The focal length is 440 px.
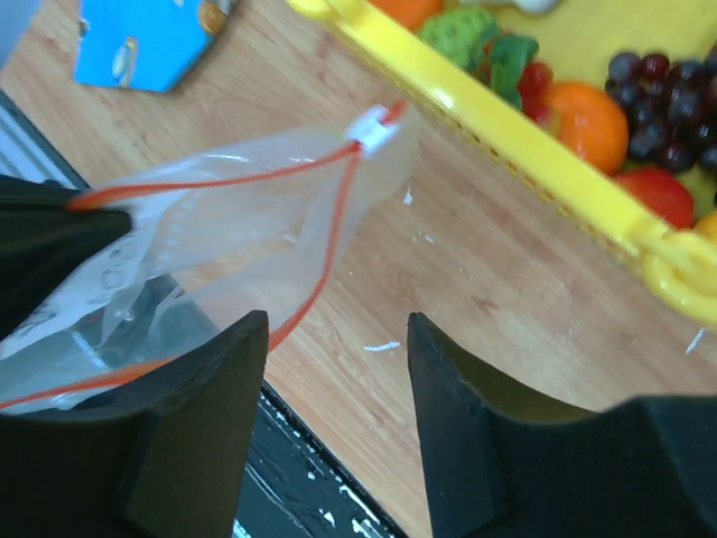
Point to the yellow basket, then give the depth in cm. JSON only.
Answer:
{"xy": [538, 147], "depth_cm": 14.7}

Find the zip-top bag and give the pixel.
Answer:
[236,235]

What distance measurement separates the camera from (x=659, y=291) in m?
0.130

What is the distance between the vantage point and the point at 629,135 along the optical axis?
1.002 ft

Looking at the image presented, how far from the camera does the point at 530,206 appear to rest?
364mm

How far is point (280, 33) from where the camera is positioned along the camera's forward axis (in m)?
0.422

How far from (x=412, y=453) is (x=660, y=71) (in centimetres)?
36.0

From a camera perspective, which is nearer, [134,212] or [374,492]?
[134,212]

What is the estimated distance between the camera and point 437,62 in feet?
0.510

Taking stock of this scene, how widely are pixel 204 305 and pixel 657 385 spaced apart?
16.33 inches

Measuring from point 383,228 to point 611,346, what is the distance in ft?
0.698

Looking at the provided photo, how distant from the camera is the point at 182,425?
0.077 meters

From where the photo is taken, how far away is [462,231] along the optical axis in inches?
14.96

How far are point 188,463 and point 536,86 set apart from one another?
30.7 centimetres

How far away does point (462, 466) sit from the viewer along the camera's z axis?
7.8 centimetres

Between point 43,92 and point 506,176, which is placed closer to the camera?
point 506,176

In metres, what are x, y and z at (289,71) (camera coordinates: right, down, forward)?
(-0.064, -0.189, 0.420)

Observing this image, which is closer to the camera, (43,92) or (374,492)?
(374,492)

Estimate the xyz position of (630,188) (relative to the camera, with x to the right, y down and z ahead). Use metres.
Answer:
(0.184, -0.052, 0.289)
